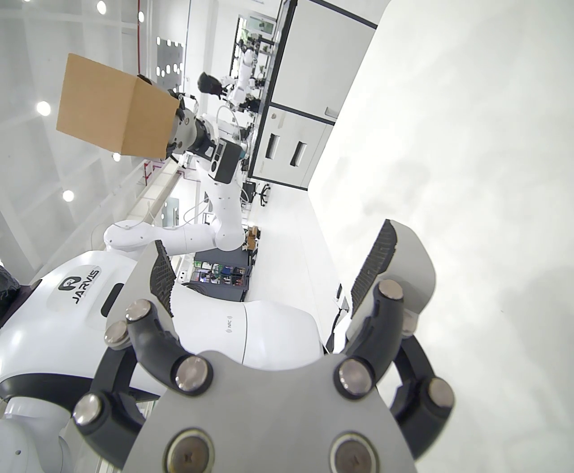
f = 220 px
> For a two-finger grasp, how wide is the carton? Use metres. Round it. Digits only.
0.08
> camera to the carton distance pls
Use metres. Round it. Digits only.
0.22
